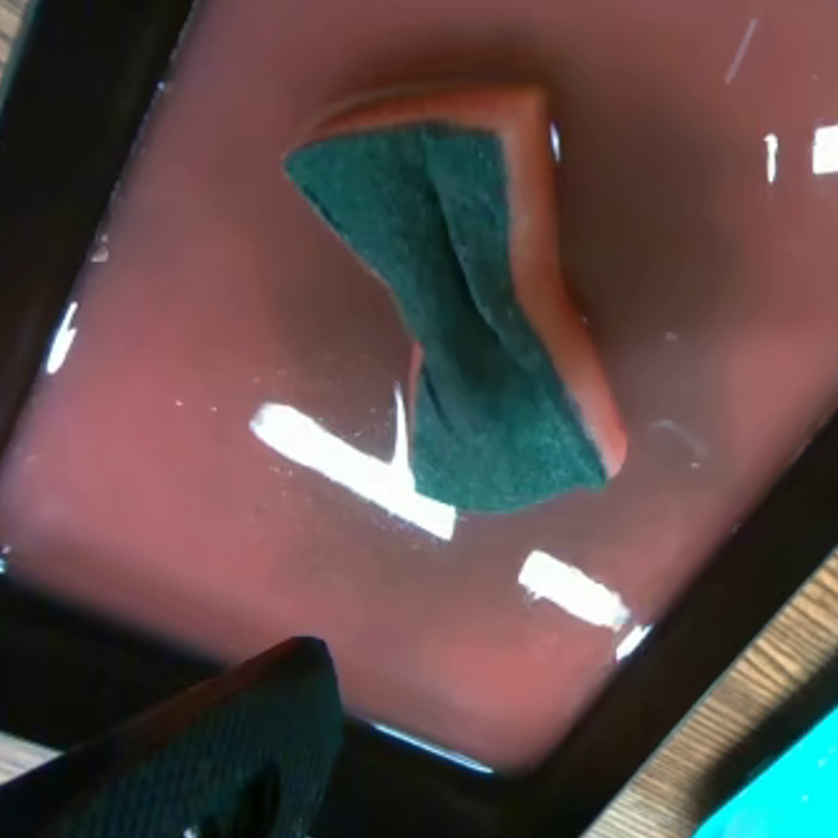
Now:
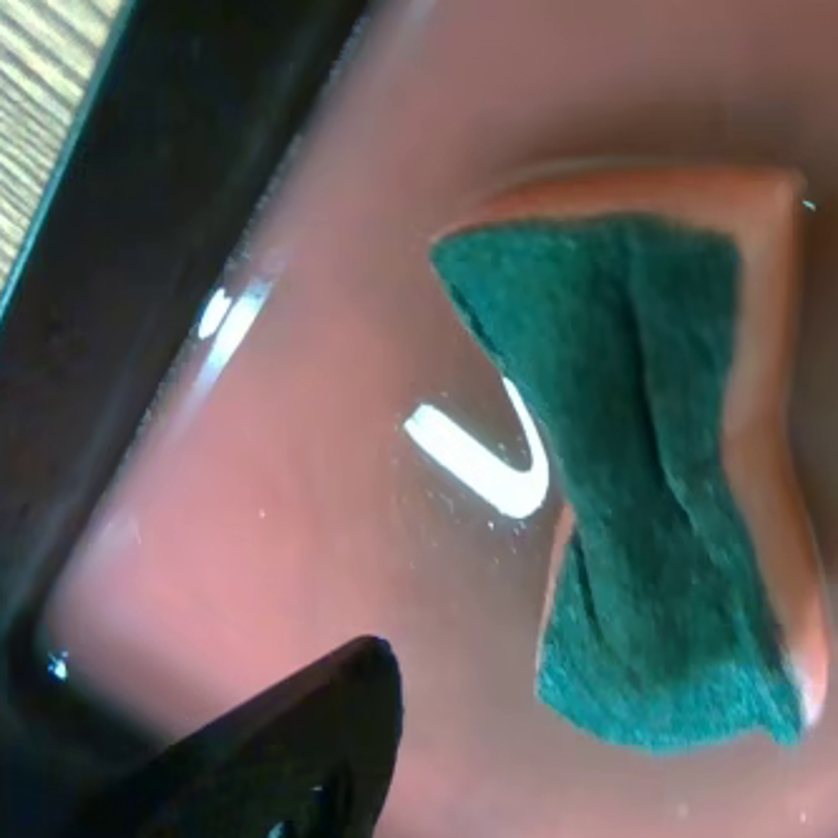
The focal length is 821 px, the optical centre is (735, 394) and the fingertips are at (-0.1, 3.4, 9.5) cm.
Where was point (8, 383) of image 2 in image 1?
out of view
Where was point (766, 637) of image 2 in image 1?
[569, 416]
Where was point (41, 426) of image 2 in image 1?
out of view
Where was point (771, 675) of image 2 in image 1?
[578, 442]
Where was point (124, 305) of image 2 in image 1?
[37, 232]
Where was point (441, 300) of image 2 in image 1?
[297, 197]
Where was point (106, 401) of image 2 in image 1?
[25, 318]
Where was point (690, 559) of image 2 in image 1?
[505, 366]
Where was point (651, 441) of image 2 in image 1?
[462, 281]
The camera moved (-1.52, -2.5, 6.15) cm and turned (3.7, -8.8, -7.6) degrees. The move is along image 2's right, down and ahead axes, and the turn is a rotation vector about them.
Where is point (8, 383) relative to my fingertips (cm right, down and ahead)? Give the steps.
In image 1: out of view, so can't triangulate
Depth ≈ 12.1 cm
Right of the camera ≈ -10.9 cm
Down from the camera ≈ -0.2 cm
Offset = (right, down, depth) - fingertips = (-10.9, -0.2, 12.1) - (-0.1, 3.4, 9.5) = (-10.8, -3.6, 2.6) cm
Is that point where the fingertips would close? no
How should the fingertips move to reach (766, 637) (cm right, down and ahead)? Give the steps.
In image 1: (569, 416)
Lens distortion: small
With the camera's turn undone = (569, 416) rotated by (-3.7, 8.8, 7.6) degrees = (692, 455)
Parallax in y = 455 - 637 = -182 px
Pixels from centre = 455 - 394 = 61 px
Depth = (focal length * move down - pixels from centre * move ahead) / parallax = (821 * (-2.5) - 61 * 6.15) / (-182) = (-2052.5 - 375.15) / (-182) = -2427.65 / (-182) = 13.3 cm
Right of the camera = (x - centre x) * depth / focal length = (766 - 735) * 13.3 / 821 = 0.5 cm
Down from the camera = (y - centre y) * depth / focal length = (637 - 394) * 13.3 / 821 = 3.9 cm
Offset = (right, down, depth) - fingertips = (0.5, 3.9, 13.3) - (-0.1, 3.4, 9.5) = (0.6, 0.5, 3.8) cm
Is that point where the fingertips would close? no
